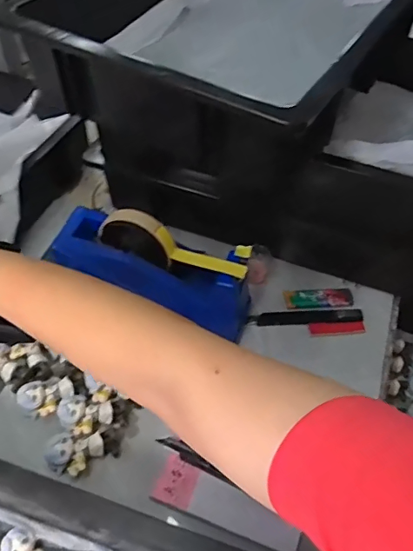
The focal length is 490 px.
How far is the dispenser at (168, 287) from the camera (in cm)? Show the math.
Opposite edges: (66, 220), (251, 301)
Actual size ≈ 21.3 cm
Apparent size = √((251 − 66)² + (301 − 220)²) = 202 px
Depth = focal length × actual size ÷ apparent size = 490 × 21.3 ÷ 202 = 51.7 cm
